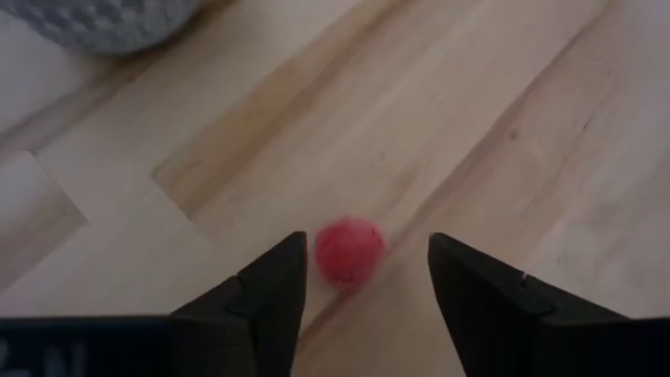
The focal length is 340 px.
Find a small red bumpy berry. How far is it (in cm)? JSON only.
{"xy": [350, 240], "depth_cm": 12.8}
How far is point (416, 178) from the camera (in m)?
0.15
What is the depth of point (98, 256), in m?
0.13
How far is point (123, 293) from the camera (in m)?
0.13
